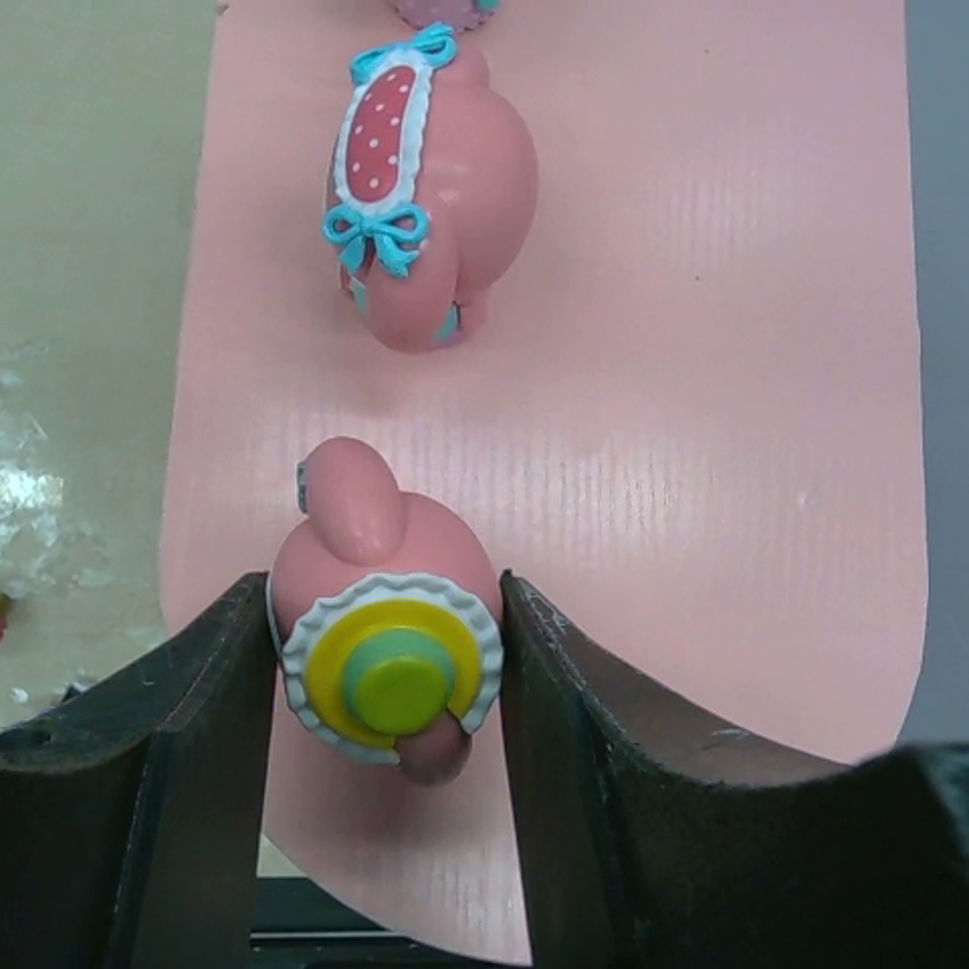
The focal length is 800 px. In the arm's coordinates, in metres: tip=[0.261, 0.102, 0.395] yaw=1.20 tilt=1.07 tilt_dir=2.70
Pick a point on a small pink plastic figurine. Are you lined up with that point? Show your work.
Small pink plastic figurine: at (382, 586)
Where the gripper would land if it went straight down: (388, 592)
Error right in the picture ≈ -0.005 m
Error up in the picture ≈ -0.001 m
Picture right, in the arm's axes = (cos(yaw), sin(yaw)) = (cos(1.20), sin(1.20)) = (0.362, 0.932)
Picture up, in the arm's axes = (-sin(yaw), cos(yaw)) = (-0.932, 0.362)
Move = error right × picture right + error up × picture up = -0.005 × (0.362, 0.932) + (-0.001) × (-0.932, 0.362) = (-0.001, -0.005) m
Target = tip + move = (0.261, 0.102) + (-0.001, -0.005) = (0.260, 0.097) m
Length of the move = √((-0.001)² + (-0.005)²) = 0.005 m
Lined up (within 0.02 m)? 0.005 < 0.02, so yes
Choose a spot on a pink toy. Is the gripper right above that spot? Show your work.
Pink toy: at (431, 190)
Where the gripper would land if it went straight down: (388, 592)
Error right in the picture ≈ 0.002 m
Error up in the picture ≈ 0.063 m
Picture right, in the arm's axes = (cos(yaw), sin(yaw)) = (cos(1.20), sin(1.20)) = (0.362, 0.932)
Picture up, in the arm's axes = (-sin(yaw), cos(yaw)) = (-0.932, 0.362)
Move = error right × picture right + error up × picture up = 0.002 × (0.362, 0.932) + 0.063 × (-0.932, 0.362) = (-0.058, 0.025) m
Target = tip + move = (0.261, 0.102) + (-0.058, 0.025) = (0.203, 0.127) m
Length of the move = √((-0.058)² + 0.025²) = 0.063 m
Lined up (within 0.02 m)? 0.063 ≥ 0.02, so no
